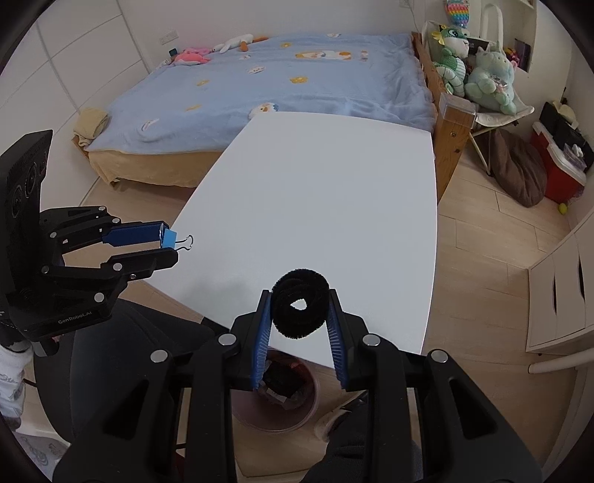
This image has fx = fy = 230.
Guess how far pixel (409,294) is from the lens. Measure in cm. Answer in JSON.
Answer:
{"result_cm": 20.6}
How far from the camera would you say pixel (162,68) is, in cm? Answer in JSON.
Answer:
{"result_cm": 115.8}
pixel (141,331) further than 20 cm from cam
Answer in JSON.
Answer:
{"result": true}
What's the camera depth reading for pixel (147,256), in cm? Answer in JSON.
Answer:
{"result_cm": 13.6}
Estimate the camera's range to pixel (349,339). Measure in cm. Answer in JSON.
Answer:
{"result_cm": 8.1}
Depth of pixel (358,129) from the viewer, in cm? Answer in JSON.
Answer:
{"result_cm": 34.4}
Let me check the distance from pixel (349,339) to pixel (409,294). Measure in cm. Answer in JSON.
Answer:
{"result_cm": 15.6}
